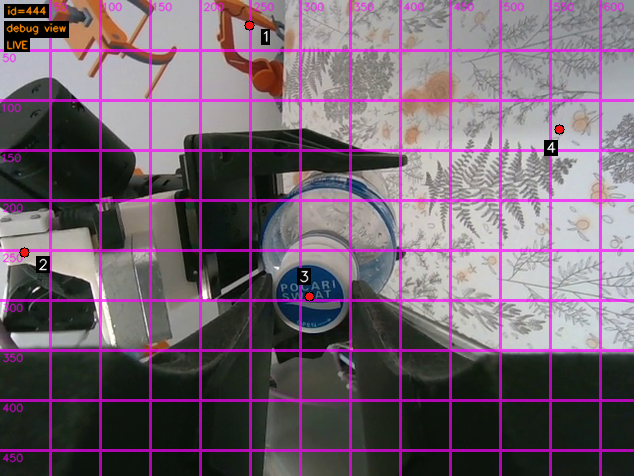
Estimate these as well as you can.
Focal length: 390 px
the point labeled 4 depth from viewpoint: 32 cm
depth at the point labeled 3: 14 cm
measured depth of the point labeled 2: 14 cm
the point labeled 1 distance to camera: 73 cm
